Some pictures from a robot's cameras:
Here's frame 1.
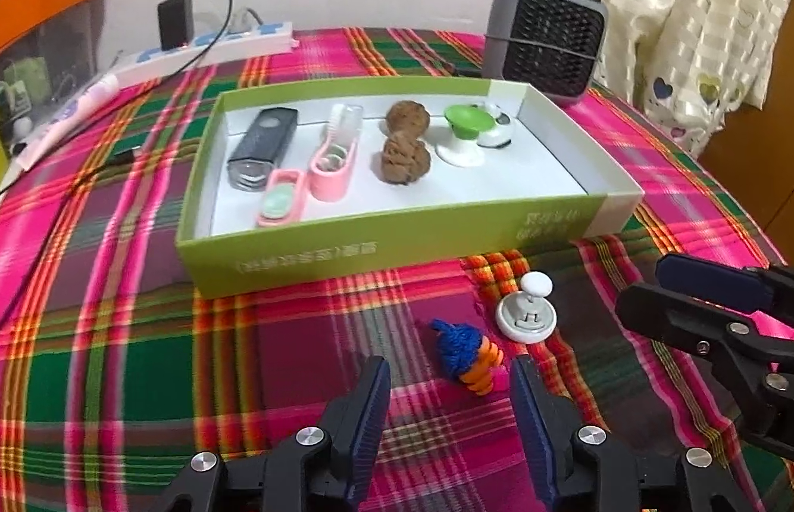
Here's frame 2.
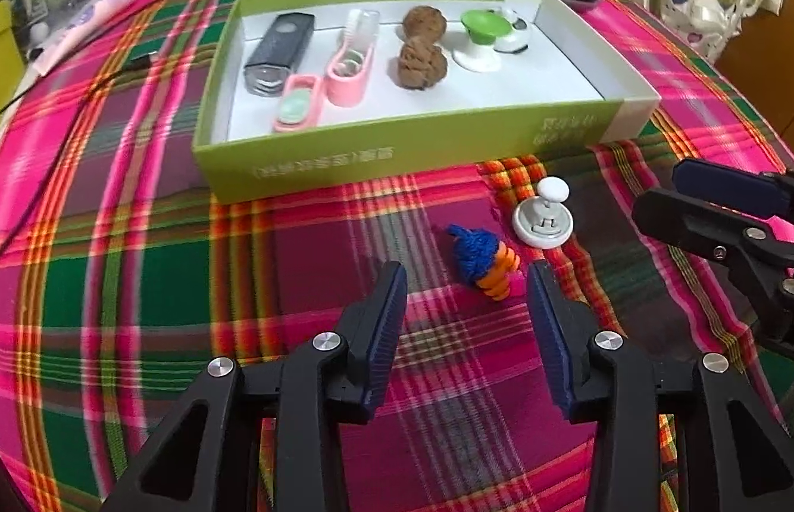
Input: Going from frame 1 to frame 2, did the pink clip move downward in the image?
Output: no
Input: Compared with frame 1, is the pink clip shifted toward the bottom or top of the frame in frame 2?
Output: top
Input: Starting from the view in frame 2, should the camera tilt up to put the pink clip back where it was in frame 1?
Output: yes
